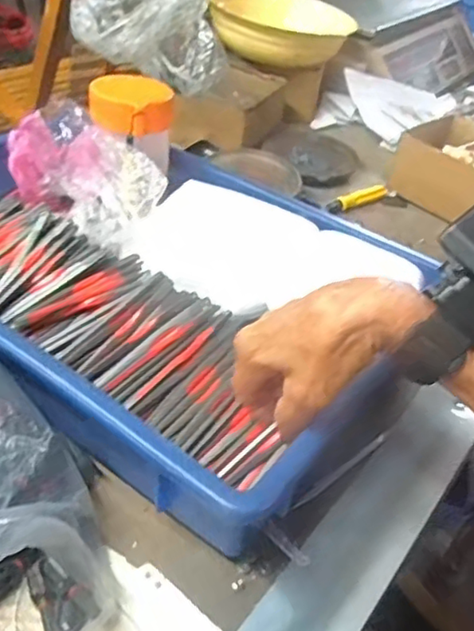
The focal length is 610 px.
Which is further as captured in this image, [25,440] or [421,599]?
[421,599]

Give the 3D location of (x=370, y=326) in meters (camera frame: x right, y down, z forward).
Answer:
(0.064, 0.005, 0.291)

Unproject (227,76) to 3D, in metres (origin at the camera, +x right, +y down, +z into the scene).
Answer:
(-0.012, -0.302, 0.781)

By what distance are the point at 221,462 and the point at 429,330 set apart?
15.8 centimetres

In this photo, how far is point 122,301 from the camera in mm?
431

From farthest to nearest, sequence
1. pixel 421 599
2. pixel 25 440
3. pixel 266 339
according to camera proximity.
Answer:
pixel 421 599 → pixel 25 440 → pixel 266 339

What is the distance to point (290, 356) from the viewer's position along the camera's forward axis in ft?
1.025

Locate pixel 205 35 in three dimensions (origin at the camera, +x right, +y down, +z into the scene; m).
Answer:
(-0.035, -0.305, 0.676)

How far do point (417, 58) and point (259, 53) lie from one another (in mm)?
316

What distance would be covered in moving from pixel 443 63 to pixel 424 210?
1.473 ft

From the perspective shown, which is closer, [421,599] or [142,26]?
[142,26]

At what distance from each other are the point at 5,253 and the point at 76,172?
0.122 m

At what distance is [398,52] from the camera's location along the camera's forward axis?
92.7 centimetres

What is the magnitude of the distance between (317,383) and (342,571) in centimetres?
13.1

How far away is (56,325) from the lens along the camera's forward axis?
431 mm

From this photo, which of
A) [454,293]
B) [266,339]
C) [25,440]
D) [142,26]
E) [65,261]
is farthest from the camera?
[142,26]

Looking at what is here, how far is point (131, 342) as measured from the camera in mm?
412

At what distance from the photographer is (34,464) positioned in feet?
1.119

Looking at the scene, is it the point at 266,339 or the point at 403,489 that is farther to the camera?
the point at 403,489

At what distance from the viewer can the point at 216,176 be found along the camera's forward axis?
57.1cm

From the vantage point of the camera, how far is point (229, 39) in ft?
2.548

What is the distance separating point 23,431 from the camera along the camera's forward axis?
0.355 m

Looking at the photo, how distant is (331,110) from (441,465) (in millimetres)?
587
